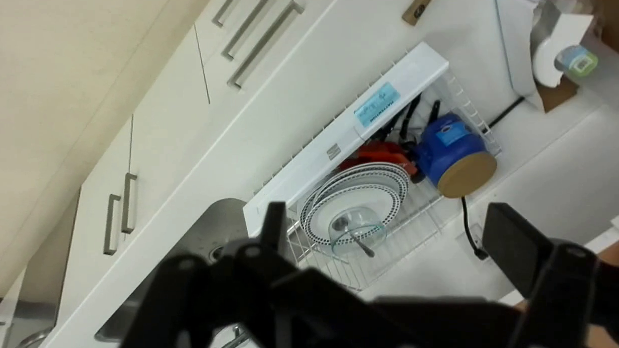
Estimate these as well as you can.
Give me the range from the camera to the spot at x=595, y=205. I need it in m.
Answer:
0.840 m
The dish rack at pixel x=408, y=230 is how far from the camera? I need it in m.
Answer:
1.101 m
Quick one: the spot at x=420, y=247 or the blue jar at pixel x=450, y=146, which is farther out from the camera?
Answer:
the spot at x=420, y=247
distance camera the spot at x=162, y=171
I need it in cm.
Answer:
94.8 cm
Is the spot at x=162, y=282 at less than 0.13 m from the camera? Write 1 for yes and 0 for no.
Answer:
1
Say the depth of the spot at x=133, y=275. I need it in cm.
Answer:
98.1 cm
